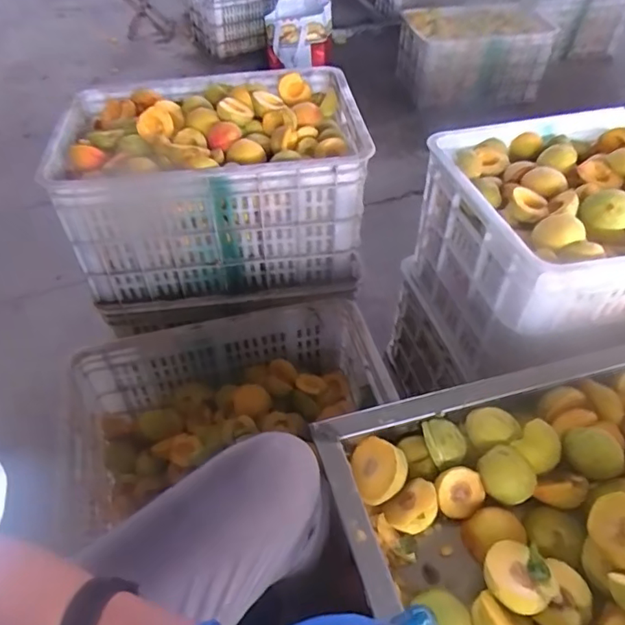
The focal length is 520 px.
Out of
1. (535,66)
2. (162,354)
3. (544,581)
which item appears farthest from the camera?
(535,66)

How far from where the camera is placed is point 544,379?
2.070 ft

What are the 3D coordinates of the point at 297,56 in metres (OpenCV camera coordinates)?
(-0.059, -0.965, 1.945)

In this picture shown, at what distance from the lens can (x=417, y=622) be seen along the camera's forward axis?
29.5 centimetres

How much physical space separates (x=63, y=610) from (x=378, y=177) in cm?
150.6

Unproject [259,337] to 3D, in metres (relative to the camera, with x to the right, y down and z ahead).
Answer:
(-0.101, 0.047, 0.975)

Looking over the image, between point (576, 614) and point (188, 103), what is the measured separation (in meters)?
0.93

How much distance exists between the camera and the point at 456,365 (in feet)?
2.98

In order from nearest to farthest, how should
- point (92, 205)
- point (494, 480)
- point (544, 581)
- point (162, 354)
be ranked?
point (544, 581), point (494, 480), point (92, 205), point (162, 354)

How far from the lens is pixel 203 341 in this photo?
0.93m

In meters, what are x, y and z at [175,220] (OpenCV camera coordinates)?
(-0.227, -0.151, 0.843)

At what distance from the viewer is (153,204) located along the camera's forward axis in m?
0.81

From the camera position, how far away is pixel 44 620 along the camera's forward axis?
12.47 inches

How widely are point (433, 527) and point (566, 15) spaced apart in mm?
2154

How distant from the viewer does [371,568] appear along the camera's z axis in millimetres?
489

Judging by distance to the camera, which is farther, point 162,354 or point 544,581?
point 162,354

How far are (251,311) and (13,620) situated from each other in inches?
26.82

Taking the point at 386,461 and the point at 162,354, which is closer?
the point at 386,461

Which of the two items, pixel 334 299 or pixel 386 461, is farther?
pixel 334 299

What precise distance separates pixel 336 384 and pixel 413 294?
232mm

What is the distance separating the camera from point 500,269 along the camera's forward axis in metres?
0.71

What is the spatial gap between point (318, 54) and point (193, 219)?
4.598 feet

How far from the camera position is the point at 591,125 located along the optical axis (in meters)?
0.89
